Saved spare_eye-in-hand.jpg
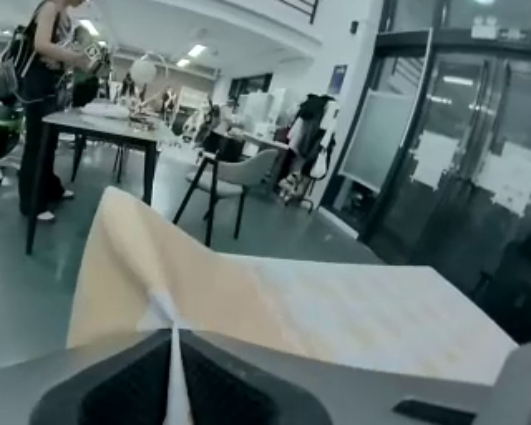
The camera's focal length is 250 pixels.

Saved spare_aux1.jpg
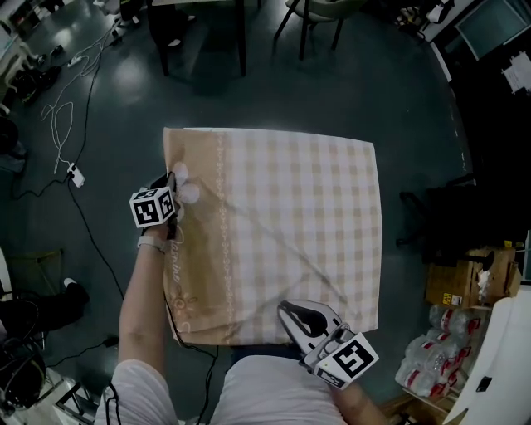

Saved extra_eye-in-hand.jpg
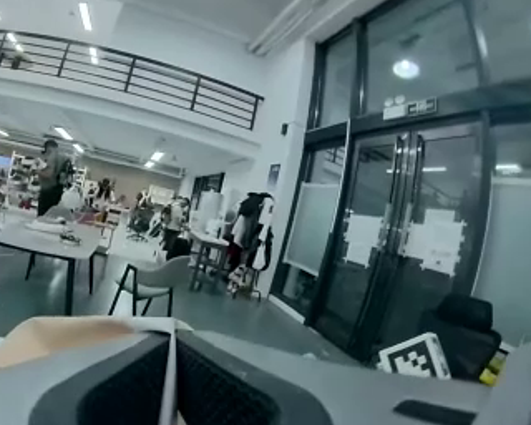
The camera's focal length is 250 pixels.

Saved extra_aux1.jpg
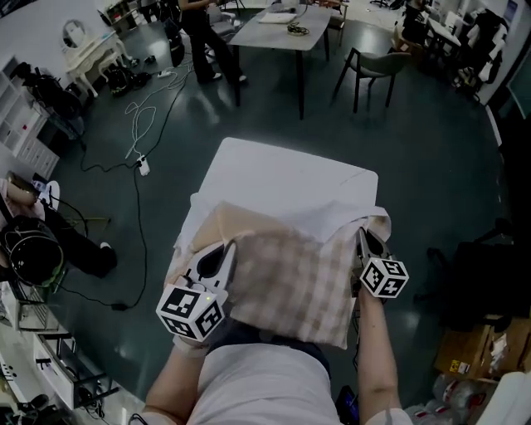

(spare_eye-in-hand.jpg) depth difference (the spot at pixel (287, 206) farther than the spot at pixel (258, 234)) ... 124 cm
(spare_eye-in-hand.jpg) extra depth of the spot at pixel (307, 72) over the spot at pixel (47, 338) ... 359 cm
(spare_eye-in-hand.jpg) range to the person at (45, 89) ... 92 cm
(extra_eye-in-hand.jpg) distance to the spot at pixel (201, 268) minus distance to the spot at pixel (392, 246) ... 119 cm
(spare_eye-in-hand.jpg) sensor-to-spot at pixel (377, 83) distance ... 351 cm
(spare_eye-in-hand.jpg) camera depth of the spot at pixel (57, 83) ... 96 cm
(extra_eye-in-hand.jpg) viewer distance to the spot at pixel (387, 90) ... 312 cm
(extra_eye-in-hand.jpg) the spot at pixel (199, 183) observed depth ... 670 cm
